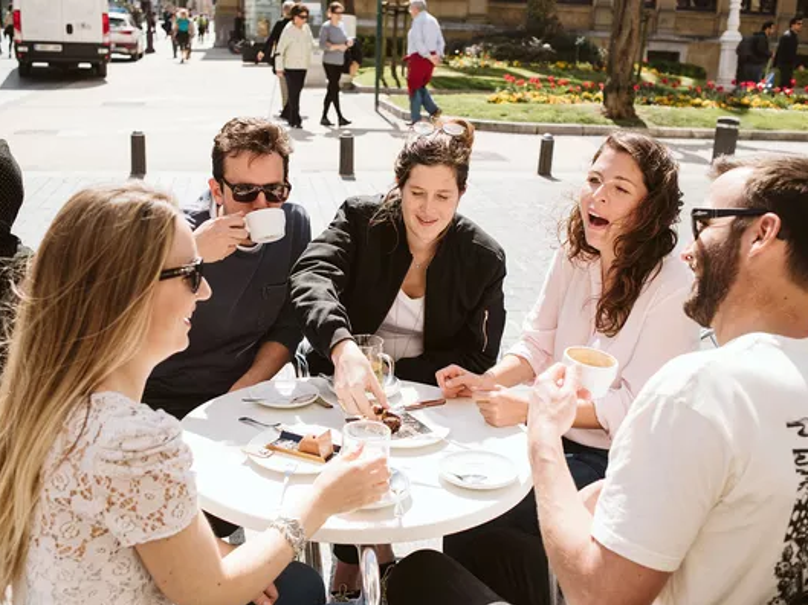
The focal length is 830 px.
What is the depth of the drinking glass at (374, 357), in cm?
274.0
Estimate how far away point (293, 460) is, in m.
2.34
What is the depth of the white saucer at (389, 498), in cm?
218.9
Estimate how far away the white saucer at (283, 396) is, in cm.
284.4
